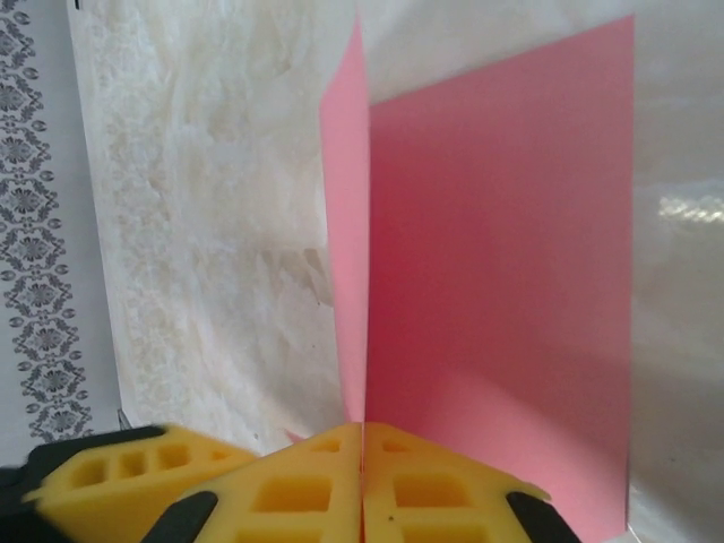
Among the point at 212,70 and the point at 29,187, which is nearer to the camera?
the point at 212,70

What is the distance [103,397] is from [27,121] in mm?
362

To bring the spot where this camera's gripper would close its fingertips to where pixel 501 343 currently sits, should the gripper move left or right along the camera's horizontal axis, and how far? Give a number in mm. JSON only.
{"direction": "right", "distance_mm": 32}

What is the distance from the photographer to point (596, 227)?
0.273 ft

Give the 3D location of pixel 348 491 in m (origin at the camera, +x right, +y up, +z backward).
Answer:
(-0.002, -0.031, -0.063)

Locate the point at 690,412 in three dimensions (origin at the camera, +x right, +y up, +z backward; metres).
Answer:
(0.056, -0.023, -0.075)

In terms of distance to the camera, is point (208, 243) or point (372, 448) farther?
point (208, 243)

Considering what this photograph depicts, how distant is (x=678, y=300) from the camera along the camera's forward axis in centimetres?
7.4

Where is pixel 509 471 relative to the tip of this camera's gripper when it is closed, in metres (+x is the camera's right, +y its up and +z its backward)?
(0.035, -0.012, -0.013)

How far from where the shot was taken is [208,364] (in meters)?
0.27

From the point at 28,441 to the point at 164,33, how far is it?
0.57 m

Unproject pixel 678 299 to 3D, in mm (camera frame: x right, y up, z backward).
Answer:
(53, -4, -74)

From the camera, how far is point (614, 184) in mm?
80

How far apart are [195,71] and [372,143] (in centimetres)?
14.6

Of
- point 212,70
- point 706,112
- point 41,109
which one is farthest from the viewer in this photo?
point 41,109

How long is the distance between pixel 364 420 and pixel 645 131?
11.6 cm

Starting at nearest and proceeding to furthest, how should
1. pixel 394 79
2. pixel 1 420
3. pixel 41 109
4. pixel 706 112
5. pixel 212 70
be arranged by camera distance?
pixel 706 112, pixel 394 79, pixel 212 70, pixel 41 109, pixel 1 420

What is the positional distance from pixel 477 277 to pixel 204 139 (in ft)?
0.58

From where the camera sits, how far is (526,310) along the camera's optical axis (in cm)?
9.7

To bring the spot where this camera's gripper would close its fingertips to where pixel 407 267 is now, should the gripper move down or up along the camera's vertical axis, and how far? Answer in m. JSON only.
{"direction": "up", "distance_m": 0.038}

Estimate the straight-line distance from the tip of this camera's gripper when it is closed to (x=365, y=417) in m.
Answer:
0.06

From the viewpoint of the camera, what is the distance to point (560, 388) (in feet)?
0.31

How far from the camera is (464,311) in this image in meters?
0.11

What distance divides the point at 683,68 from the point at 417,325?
80 mm

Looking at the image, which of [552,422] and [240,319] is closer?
[552,422]

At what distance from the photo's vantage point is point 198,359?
28.8 centimetres

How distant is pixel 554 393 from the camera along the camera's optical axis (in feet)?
0.31
